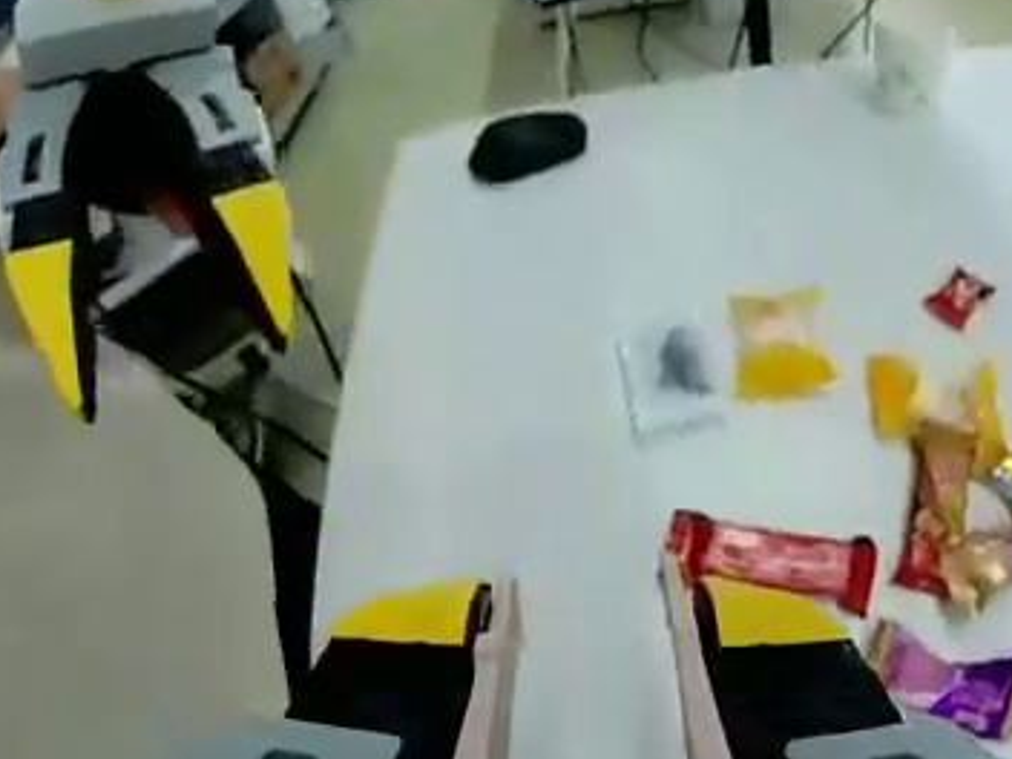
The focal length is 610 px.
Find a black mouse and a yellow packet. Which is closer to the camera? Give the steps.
Black mouse: at (516, 148), depth ≈ 47.4 cm
Yellow packet: at (786, 363), depth ≈ 30.0 cm
Depths: 30.0 < 47.4
Answer: yellow packet
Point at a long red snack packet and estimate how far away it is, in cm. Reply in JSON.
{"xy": [829, 567], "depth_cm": 23.1}
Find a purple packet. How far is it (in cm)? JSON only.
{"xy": [981, 694], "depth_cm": 17.1}
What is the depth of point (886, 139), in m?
0.44
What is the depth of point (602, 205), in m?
0.44
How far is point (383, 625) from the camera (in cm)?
8.2
